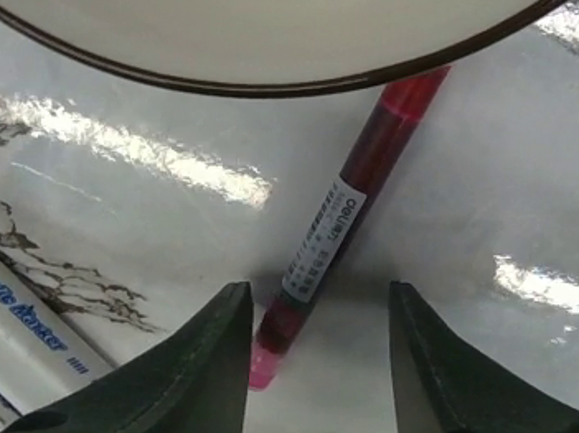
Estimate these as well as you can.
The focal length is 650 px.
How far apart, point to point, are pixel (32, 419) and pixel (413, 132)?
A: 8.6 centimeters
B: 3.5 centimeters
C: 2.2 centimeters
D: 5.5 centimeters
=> A
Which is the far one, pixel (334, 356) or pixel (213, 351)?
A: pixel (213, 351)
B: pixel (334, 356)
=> B
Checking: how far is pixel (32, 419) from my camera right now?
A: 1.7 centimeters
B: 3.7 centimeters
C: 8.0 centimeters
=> C
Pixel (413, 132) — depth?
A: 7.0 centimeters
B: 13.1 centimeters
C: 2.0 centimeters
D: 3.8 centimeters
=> B
